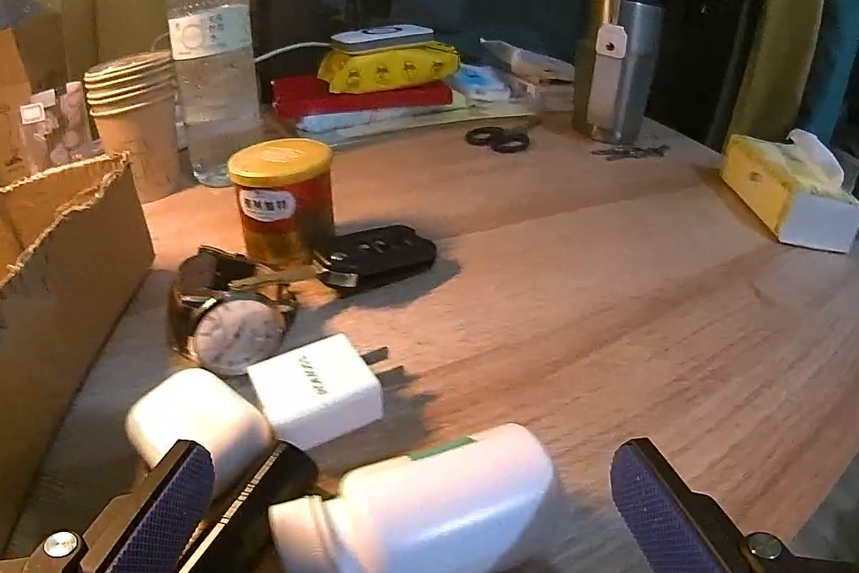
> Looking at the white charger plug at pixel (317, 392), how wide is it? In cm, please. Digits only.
4.2
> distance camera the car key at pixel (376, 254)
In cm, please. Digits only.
24.5
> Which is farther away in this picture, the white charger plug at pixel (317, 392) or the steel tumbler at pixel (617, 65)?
steel tumbler
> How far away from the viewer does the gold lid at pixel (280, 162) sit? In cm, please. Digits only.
23.9
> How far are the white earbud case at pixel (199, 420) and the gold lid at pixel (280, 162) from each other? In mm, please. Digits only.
141
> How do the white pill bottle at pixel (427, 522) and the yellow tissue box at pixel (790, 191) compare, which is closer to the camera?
white pill bottle
